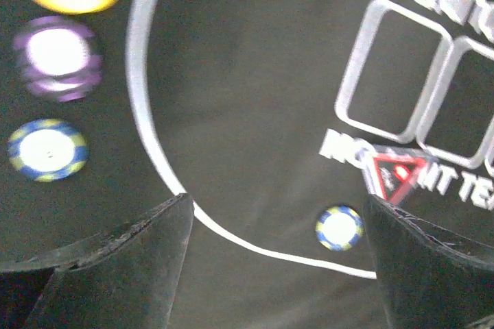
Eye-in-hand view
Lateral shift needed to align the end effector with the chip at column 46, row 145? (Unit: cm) 15.1 left
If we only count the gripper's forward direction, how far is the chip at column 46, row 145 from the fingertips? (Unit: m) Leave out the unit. 0.052
